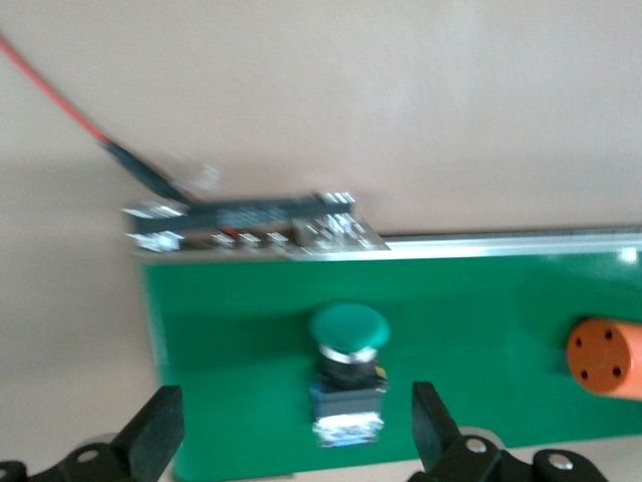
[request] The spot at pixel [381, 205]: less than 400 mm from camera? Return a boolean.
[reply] true
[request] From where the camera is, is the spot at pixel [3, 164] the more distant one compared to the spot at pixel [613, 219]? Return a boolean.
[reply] false
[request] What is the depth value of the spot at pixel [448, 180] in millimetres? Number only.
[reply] 278
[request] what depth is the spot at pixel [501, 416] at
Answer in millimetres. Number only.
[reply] 259
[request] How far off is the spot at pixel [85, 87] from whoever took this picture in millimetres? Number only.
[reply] 230
